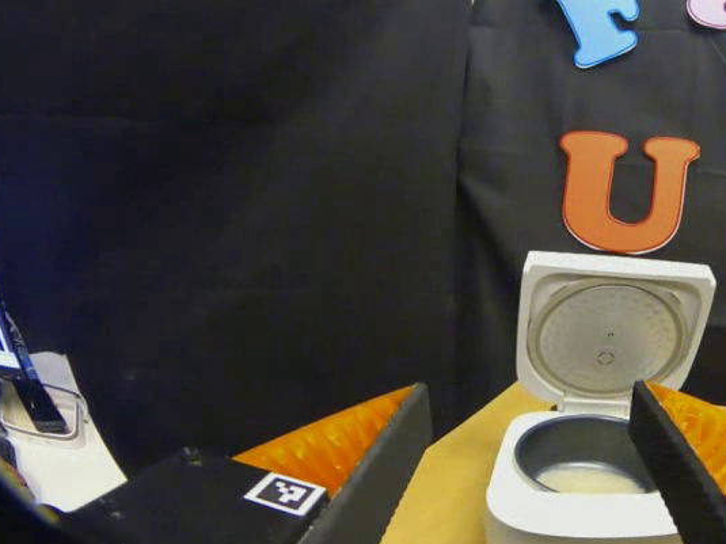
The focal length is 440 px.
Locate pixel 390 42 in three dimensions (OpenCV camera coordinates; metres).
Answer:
(0.019, -0.534, 0.801)

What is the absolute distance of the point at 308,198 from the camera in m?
0.800

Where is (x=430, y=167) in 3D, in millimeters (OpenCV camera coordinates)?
(147, -264, 939)

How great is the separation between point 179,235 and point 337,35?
500 mm

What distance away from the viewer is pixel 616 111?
746 mm

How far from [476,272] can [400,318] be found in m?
0.229

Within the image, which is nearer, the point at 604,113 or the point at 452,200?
the point at 604,113

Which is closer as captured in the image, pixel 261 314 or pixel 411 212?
pixel 261 314

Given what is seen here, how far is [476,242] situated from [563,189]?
0.255 metres

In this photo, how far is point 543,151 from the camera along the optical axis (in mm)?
873

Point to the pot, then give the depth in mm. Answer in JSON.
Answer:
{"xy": [592, 478], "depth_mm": 460}

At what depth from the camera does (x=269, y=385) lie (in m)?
0.821

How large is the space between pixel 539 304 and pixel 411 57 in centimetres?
69.4

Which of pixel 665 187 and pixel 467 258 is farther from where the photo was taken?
pixel 467 258

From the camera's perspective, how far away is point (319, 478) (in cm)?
10.0

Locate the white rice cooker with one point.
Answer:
[577, 539]

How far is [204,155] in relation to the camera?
674mm

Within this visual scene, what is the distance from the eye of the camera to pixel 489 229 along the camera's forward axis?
0.977 meters

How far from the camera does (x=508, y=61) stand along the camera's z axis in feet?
2.890
